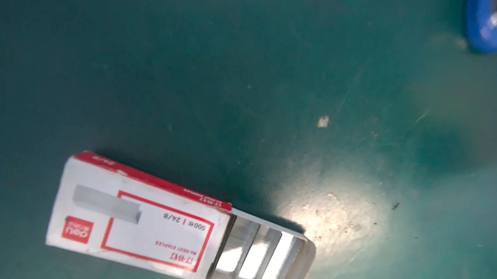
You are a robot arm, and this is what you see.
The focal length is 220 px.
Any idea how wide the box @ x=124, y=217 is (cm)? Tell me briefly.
Probably around 4.1 cm.

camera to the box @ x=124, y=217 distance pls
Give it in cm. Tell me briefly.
Maybe 9.8 cm.

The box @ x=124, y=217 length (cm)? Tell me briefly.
Around 12.7 cm long.

